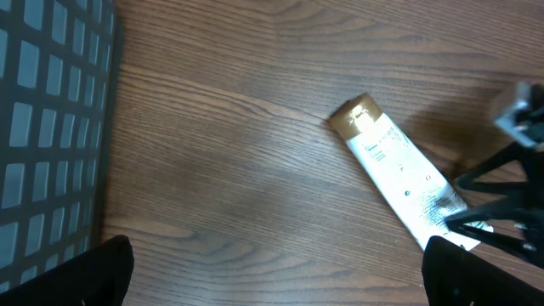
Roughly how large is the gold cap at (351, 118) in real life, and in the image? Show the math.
Physical span ≈ 4.9 cm
Edges: (337, 130), (374, 102)
Span in pixels = sqrt((374 - 337)^2 + (130 - 102)^2) = 46 px
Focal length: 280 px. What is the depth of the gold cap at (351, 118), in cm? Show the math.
Depth = focal length * physical span / span in pixels = 280 * 4.9 / 46 = 29.8 cm
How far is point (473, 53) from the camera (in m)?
0.321
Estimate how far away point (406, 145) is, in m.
0.285
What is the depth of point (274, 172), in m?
0.312
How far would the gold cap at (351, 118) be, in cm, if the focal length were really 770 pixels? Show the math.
Depth = focal length * physical span / span in pixels = 770 * 4.9 / 46 = 82.0 cm
